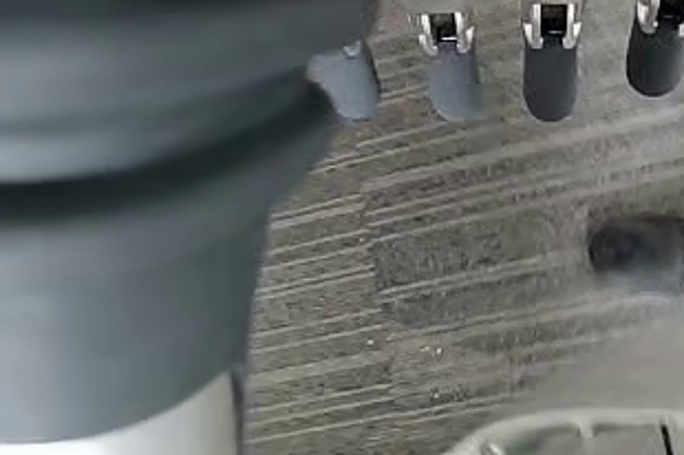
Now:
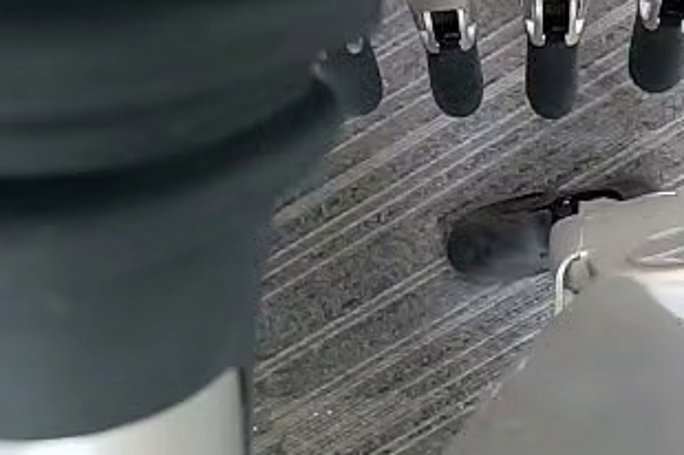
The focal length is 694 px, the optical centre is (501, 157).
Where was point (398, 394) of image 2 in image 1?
[503, 358]
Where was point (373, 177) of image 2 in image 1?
[543, 155]
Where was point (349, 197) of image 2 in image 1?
[515, 166]
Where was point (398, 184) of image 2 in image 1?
[563, 168]
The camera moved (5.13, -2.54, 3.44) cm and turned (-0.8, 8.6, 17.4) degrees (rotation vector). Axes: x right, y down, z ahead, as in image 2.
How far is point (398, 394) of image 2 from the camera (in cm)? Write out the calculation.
Same point in image 1: (503, 358)
Lens distortion: small
Without the rotation = (503, 358) rotated by (0.8, -8.6, -17.4) degrees = (459, 354)
Parallax in x = 459 − 398 = 61 px
Pixels from centre = 459 − 501 = -42 px
Depth = (focal length × move right − pixels from centre × move ahead) ÷ parallax = (694 × 5.13 − (-42) × 3.44) ÷ 61 = (3560.22 − (-144.48)) ÷ 61 = 3704.7 ÷ 61 = 60.7 cm
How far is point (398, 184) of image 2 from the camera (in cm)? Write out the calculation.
Same point in image 1: (563, 168)
Lens distortion: small
Without the rotation = (563, 168) rotated by (0.8, -8.6, -17.4) degrees = (459, 155)
Parallax in x = 459 − 398 = 61 px
Pixels from centre = 459 − 501 = -42 px
Depth = (focal length × move right − pixels from centre × move ahead) ÷ parallax = (694 × 5.13 − (-42) × 3.44) ÷ 61 = (3560.22 − (-144.48)) ÷ 61 = 3704.7 ÷ 61 = 60.7 cm
